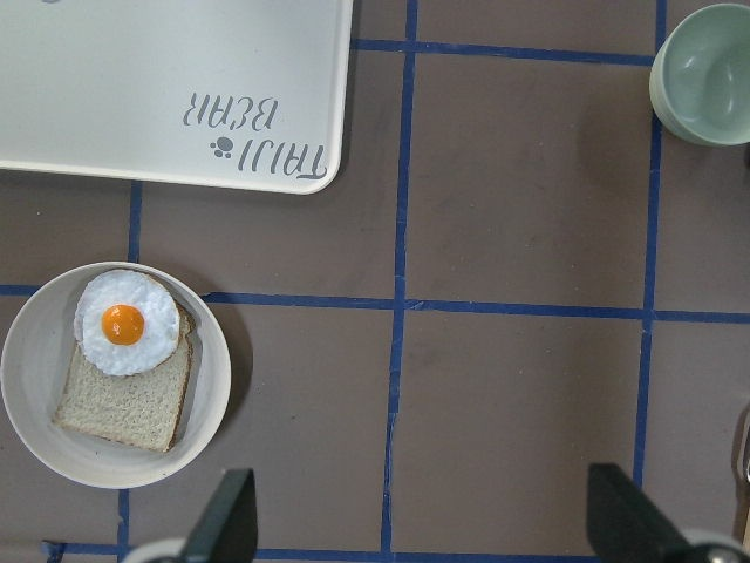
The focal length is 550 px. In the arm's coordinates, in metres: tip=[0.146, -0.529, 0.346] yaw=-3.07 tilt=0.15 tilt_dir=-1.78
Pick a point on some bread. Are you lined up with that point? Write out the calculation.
Bread: pixel (129, 409)
Where the gripper would land: (376, 358)
Error right in the image ≈ -0.221 m
Error up in the image ≈ -0.038 m
Image right, in the arm's axes = (cos(yaw), sin(yaw)) = (cos(-3.07), sin(-3.07)) = (-0.997, -0.072)
Image up, in the arm's axes = (-sin(yaw), cos(yaw)) = (0.072, -0.997)
Move = error right × image right + error up × image up = -0.221 × (-0.997, -0.072) + (-0.038) × (0.072, -0.997) = (0.218, 0.054) m
Goal = tip + move = (0.146, -0.529) + (0.218, 0.054) = (0.364, -0.475) m
Distance to move = √(0.218² + 0.054²) = 0.225 m
Lined up (within 0.02 m)? 0.225 ≥ 0.02, so no
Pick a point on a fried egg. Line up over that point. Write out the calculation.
Fried egg: pixel (125, 323)
Where the gripper would land: (376, 358)
Error right in the image ≈ -0.216 m
Error up in the image ≈ 0.040 m
Image right, in the arm's axes = (cos(yaw), sin(yaw)) = (cos(-3.07), sin(-3.07)) = (-0.997, -0.072)
Image up, in the arm's axes = (-sin(yaw), cos(yaw)) = (0.072, -0.997)
Move = error right × image right + error up × image up = -0.216 × (-0.997, -0.072) + 0.040 × (0.072, -0.997) = (0.218, -0.024) m
Goal = tip + move = (0.146, -0.529) + (0.218, -0.024) = (0.364, -0.553) m
Distance to move = √(0.218² + (-0.024)²) = 0.219 m
Already lined up (within 0.02 m)? 0.219 ≥ 0.02, so no
